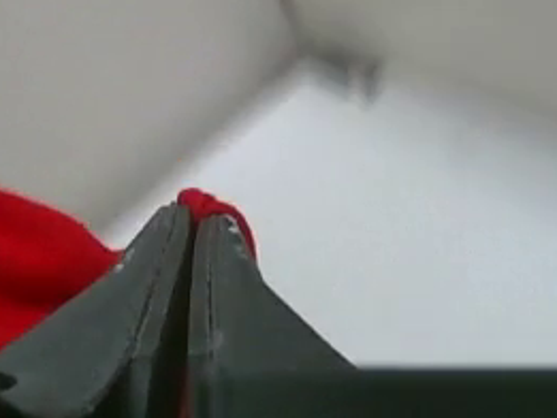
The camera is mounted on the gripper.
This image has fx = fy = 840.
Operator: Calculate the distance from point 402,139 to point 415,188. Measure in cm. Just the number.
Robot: 7.6
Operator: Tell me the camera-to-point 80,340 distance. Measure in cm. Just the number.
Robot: 9.0
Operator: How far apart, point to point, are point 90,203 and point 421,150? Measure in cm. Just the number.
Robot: 38.2
